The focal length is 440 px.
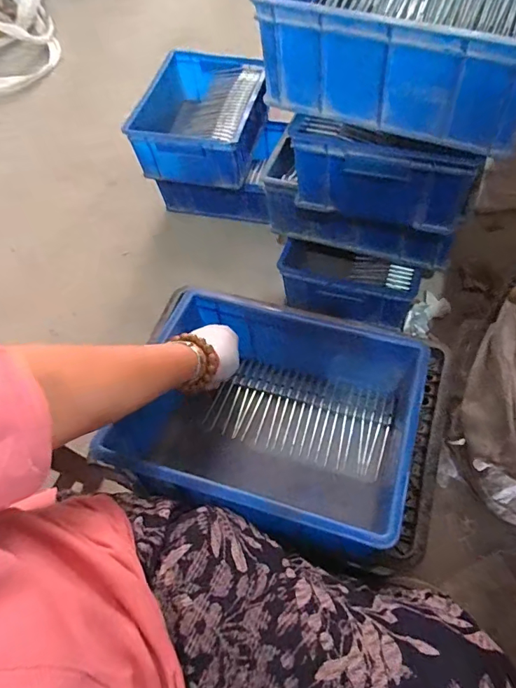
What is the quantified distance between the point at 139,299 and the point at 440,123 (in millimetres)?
871

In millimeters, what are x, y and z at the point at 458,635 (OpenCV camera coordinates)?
(154, 224, 311)

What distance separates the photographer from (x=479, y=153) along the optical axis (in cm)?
59.5

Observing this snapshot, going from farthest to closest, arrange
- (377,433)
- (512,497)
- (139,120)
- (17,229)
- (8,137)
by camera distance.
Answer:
(8,137), (17,229), (139,120), (512,497), (377,433)

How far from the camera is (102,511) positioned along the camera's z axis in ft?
1.35

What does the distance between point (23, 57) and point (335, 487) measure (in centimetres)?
187.9

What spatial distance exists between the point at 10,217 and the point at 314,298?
0.94 meters

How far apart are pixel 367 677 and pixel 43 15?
228.9 cm

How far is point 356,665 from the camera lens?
29.5cm

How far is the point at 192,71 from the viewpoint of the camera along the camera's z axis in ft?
3.85

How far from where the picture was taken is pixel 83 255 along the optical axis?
1215mm

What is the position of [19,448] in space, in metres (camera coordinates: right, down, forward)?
(-0.140, 0.063, 0.273)

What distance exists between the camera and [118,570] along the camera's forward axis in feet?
1.15

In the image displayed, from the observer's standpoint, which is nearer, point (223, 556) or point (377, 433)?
point (223, 556)

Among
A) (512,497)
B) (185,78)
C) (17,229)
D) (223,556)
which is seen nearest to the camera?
(223,556)

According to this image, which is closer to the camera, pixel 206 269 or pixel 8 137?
pixel 206 269

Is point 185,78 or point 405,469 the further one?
point 185,78

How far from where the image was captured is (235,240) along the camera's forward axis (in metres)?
1.18

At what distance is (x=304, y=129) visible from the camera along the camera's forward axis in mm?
706

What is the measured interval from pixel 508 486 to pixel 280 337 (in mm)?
502

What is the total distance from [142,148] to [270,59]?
0.47 m

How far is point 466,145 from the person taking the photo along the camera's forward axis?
602 mm

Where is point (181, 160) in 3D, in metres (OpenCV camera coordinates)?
(-0.169, -0.418, 1.051)
